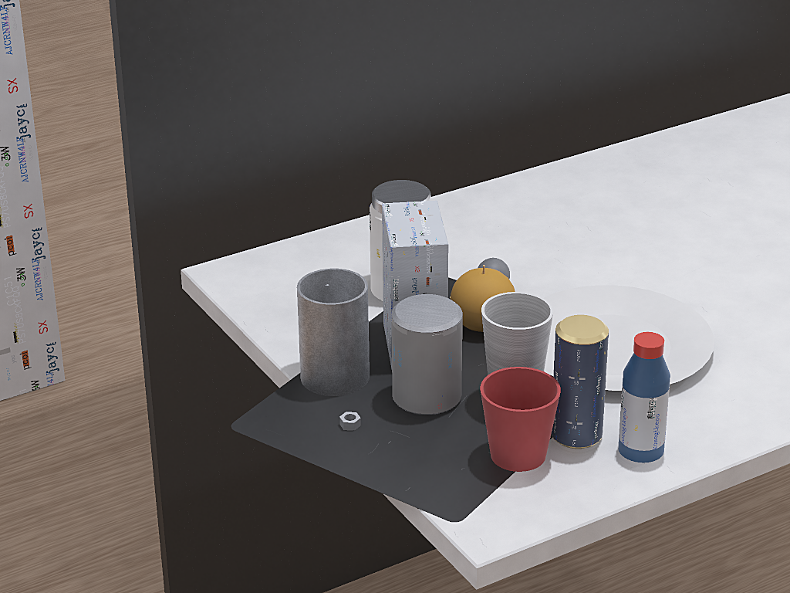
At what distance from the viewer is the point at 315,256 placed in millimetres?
2235

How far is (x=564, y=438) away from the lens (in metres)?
1.883

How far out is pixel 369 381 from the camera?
199.8 centimetres

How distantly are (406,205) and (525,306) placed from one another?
0.183 m

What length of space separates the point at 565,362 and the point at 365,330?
9.37 inches

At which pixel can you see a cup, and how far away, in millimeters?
(516, 330), 1878 millimeters

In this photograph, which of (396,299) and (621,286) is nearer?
(396,299)

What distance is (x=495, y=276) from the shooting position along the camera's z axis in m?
2.057

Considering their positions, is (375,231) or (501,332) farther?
(375,231)

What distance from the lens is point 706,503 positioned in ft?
9.582

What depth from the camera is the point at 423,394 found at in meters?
1.924

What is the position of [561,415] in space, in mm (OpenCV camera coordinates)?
(169, 120, 1872)

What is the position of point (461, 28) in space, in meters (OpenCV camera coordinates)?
(0.087, -0.351, 2.407)

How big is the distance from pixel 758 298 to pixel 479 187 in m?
0.423

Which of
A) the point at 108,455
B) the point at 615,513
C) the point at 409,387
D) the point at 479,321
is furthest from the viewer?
the point at 108,455

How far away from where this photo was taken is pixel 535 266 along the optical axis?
2211mm

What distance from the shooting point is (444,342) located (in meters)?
1.896

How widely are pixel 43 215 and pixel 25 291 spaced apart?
141mm
